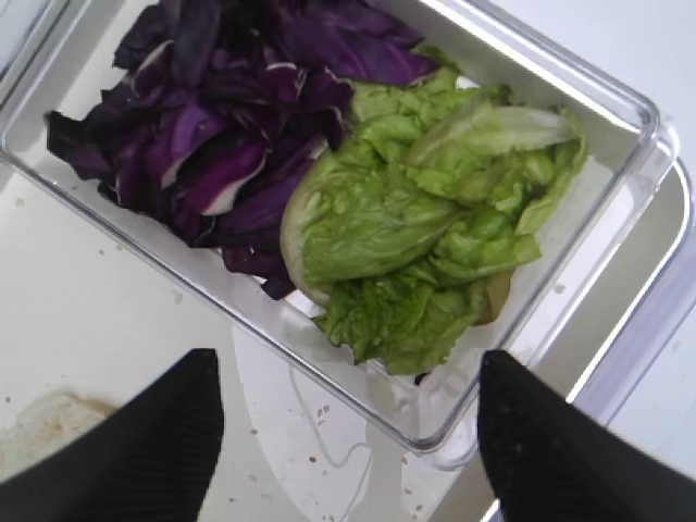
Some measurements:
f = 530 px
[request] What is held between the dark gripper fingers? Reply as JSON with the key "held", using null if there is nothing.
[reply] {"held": null}
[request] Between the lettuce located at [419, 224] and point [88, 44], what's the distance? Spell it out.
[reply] one hundred sixty-five millimetres
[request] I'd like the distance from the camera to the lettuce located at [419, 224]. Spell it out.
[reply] two hundred millimetres
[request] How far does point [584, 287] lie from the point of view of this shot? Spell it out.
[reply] two hundred nineteen millimetres
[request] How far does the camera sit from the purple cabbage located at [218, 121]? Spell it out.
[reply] two hundred nine millimetres
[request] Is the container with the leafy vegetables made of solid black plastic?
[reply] No, it's clear.
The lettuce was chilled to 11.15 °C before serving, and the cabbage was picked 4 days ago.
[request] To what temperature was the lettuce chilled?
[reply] The lettuce was chilled to 11.15 °C.
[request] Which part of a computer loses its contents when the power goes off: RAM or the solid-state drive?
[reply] RAM
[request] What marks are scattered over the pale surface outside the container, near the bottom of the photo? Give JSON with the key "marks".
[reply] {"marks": "small dark specks"}
